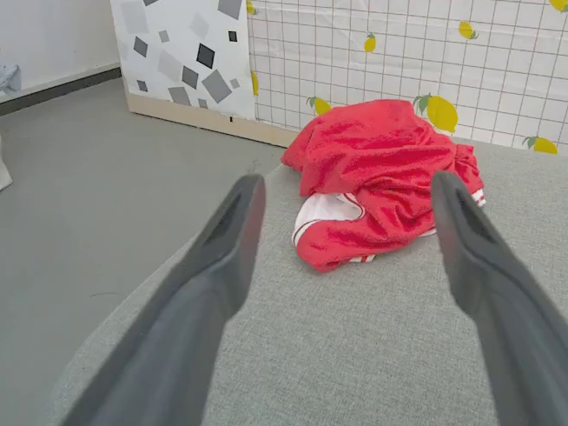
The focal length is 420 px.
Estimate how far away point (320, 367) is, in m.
0.27
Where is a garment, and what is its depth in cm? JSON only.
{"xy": [369, 151], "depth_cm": 37.0}
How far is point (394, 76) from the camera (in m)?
1.08
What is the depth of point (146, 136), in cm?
141.5
